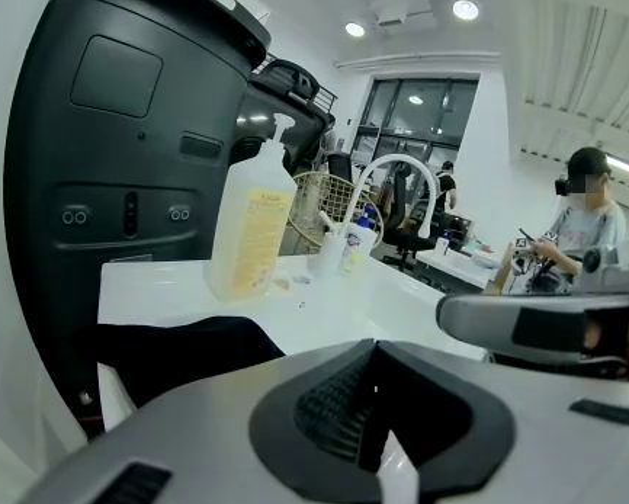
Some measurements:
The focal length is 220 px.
the depth at point column 483, row 153? Answer in a sentence.
The depth is 316.2 cm.
whats closer to the camera the cloth located at column 193, row 349 or point column 224, row 80
Answer in a sentence.
The cloth located at column 193, row 349 is closer.
What depth would a depth sensor at the camera report for point column 227, row 63? Tell me briefly.
42.7 cm or so.
Which one is deeper in the image, point column 191, row 211 or point column 427, row 138? Answer in a sentence.
That's point column 427, row 138.
Given point column 404, row 314 and point column 490, row 214, return the one farther from the camera. Tell me briefly.
Farther: point column 490, row 214
